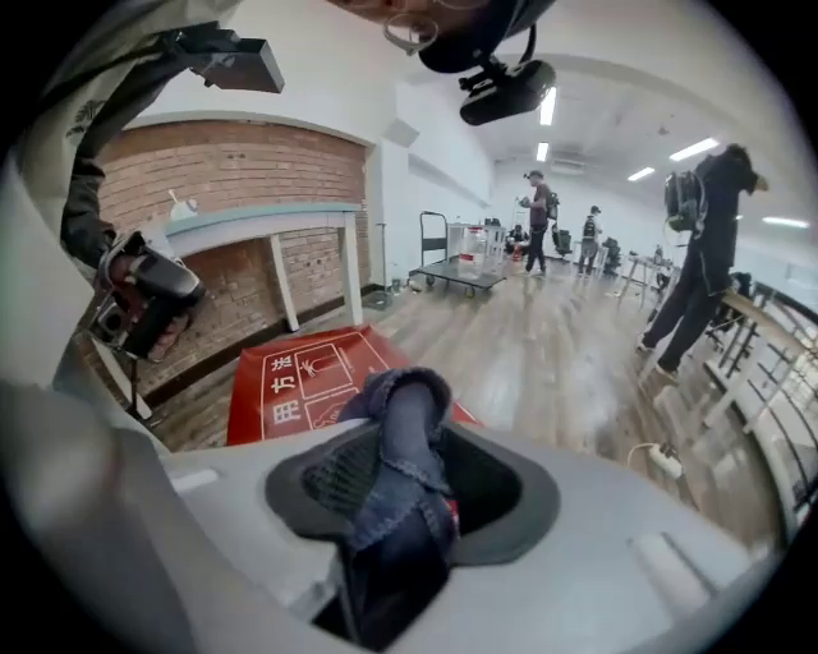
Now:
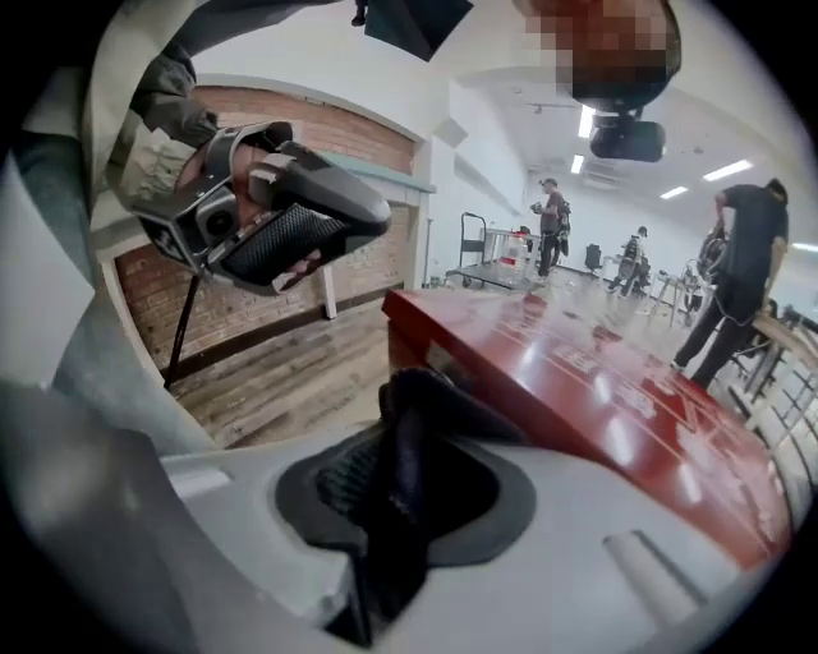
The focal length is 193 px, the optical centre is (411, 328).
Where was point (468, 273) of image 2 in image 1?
[431, 272]
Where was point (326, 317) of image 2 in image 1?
[289, 330]
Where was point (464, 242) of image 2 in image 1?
[425, 240]
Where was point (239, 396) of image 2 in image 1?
[213, 414]
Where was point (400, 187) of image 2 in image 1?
[321, 214]
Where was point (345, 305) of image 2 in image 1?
[307, 317]
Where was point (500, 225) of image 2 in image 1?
[467, 219]
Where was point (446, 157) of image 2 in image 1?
[399, 159]
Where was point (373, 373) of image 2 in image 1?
hidden
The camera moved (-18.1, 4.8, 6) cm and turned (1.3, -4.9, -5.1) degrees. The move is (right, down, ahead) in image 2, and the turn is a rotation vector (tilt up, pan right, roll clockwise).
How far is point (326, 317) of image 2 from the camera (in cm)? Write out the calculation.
Match in image 1: (289, 330)
Lens distortion: too large to triangulate
Depth by eye ≈ 130.9 cm
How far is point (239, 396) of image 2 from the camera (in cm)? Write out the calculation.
Match in image 1: (213, 414)
Lens distortion: too large to triangulate
Depth by eye ≈ 63.3 cm
